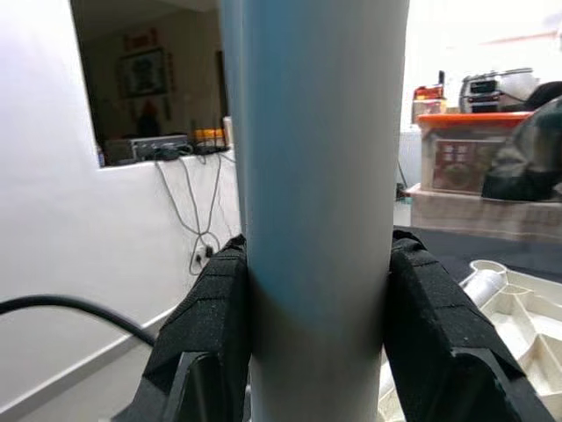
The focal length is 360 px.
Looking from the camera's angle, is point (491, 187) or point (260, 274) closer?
point (260, 274)

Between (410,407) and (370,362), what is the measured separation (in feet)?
0.041

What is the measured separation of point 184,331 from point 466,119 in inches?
47.20

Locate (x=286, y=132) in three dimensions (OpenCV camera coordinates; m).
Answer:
(0.001, -0.015, 0.067)

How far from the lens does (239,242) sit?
0.097 meters

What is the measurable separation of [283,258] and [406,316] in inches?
1.12

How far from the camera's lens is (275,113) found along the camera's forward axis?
0.067 m

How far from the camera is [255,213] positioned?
7.5 centimetres

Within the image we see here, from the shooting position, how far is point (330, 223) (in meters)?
0.070

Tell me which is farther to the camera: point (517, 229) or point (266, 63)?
point (517, 229)

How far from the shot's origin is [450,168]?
113.5cm

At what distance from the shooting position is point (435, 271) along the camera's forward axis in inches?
3.02

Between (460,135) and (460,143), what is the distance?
0.080ft

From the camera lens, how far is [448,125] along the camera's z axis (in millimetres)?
1112

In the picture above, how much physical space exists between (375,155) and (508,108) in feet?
4.179

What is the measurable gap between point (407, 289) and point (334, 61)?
4.7 centimetres

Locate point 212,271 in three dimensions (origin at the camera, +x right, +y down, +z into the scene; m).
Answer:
(-0.015, 0.014, 0.079)

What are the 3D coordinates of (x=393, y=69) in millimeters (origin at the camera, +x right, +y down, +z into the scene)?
(21, -27, 67)

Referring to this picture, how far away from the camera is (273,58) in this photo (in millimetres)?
65

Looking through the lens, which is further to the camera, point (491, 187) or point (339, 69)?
point (491, 187)

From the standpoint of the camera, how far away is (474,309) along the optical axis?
2.60 inches
